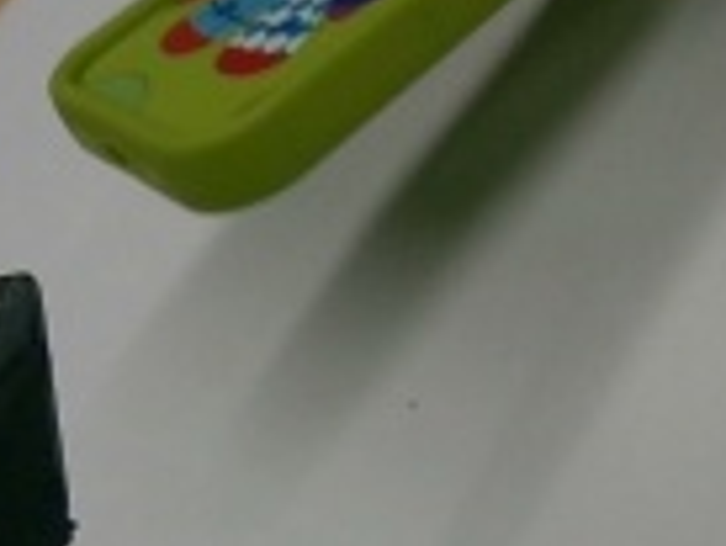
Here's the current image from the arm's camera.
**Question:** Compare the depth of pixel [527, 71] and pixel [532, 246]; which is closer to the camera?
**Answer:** Out of pixel [527, 71] and pixel [532, 246], closest to the camera is pixel [532, 246].

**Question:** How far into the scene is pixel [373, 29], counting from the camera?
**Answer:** Pixel [373, 29] appears at a camera distance of 7.5 inches.

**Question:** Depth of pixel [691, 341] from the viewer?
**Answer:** Pixel [691, 341] lies at roughly 7.7 inches from the camera.

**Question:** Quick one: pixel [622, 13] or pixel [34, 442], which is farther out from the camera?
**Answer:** Of pixel [34, 442] and pixel [622, 13], the one with the larger depth is pixel [622, 13].

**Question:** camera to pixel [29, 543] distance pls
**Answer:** The camera is separated from pixel [29, 543] by 3.7 inches.

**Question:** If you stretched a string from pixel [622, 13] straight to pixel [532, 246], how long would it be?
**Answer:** The distance of pixel [622, 13] from pixel [532, 246] is about 2.7 inches.

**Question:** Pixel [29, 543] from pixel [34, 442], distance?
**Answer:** A straight line from pixel [29, 543] to pixel [34, 442] would be 0.3 inches long.

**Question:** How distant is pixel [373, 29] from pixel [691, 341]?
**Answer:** The real-world distance between pixel [691, 341] and pixel [373, 29] is approximately 2.9 inches.

